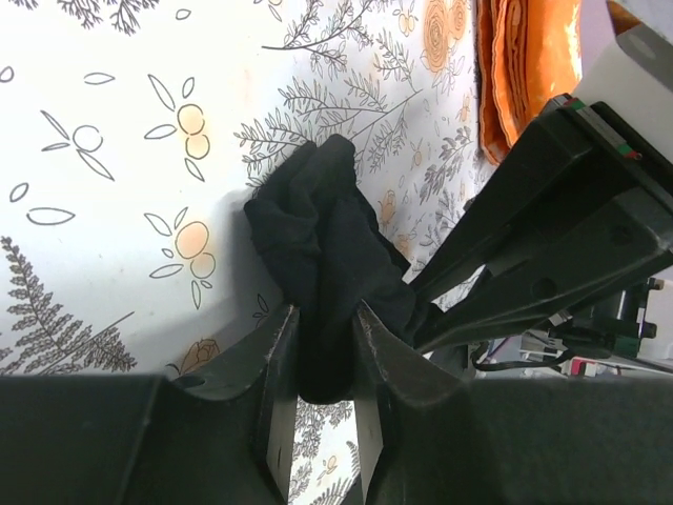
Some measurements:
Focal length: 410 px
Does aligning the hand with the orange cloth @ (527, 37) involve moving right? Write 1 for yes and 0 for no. 1
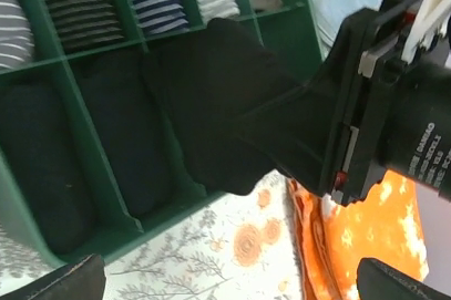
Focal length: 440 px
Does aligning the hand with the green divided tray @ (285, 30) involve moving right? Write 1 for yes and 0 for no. 1
